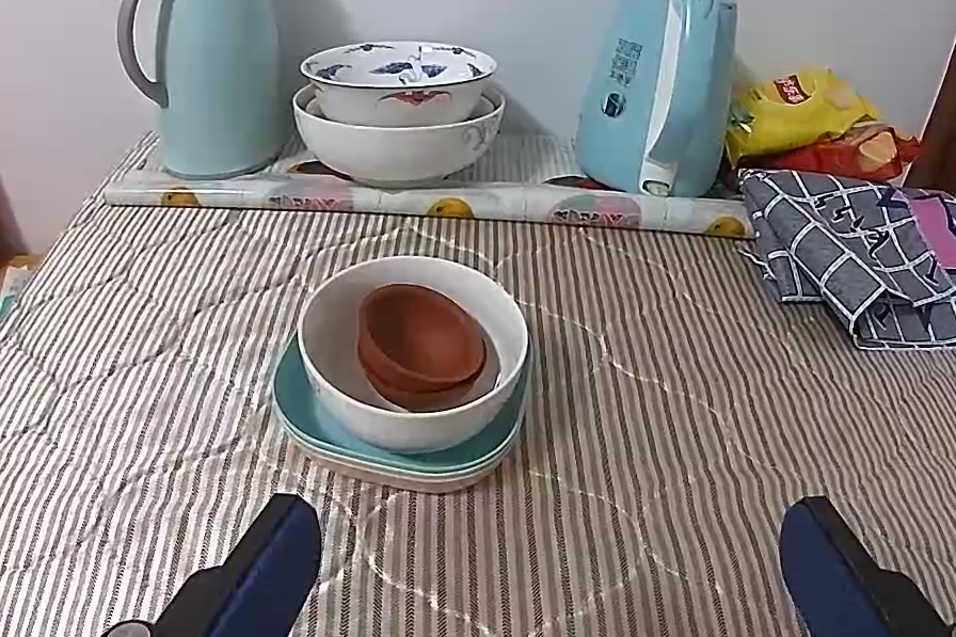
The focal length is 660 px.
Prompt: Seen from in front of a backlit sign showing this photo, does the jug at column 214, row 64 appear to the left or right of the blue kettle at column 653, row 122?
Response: left

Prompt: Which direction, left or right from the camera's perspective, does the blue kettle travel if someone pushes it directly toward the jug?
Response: left

